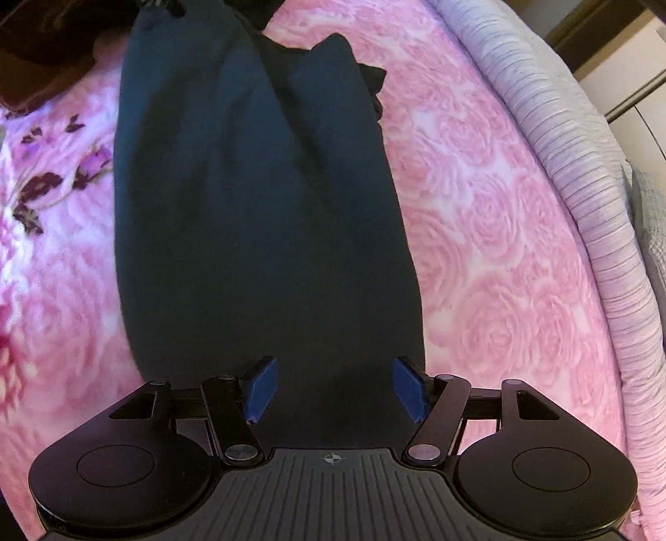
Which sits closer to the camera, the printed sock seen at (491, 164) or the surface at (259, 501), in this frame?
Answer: not found
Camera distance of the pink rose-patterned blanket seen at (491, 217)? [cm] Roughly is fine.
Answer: 36 cm
